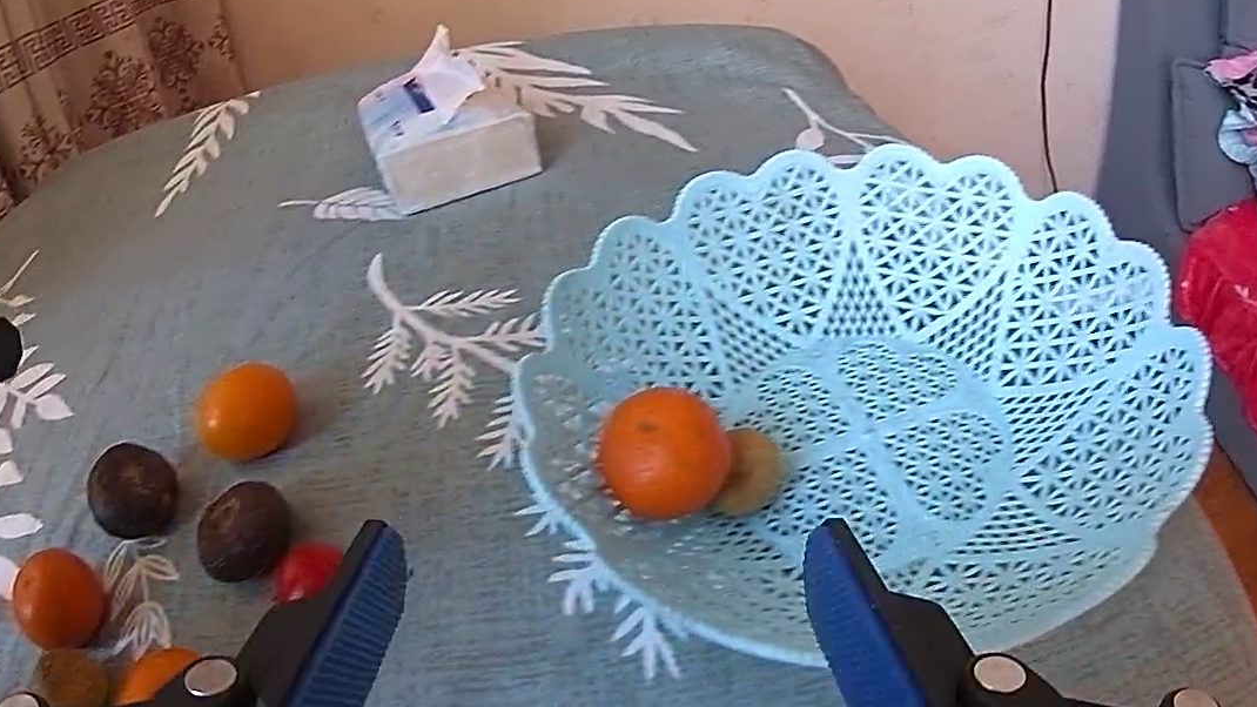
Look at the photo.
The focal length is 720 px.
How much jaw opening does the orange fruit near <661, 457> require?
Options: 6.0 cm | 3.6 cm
3.6 cm
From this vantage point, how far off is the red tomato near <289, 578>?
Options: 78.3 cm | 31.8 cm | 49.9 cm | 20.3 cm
20.3 cm
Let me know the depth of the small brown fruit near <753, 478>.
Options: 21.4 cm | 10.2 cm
21.4 cm
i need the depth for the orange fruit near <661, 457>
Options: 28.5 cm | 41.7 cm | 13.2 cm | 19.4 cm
19.4 cm
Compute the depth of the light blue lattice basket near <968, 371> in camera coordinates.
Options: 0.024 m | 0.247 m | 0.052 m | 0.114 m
0.247 m
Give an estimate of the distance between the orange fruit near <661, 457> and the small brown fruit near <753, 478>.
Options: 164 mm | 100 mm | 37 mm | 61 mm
37 mm
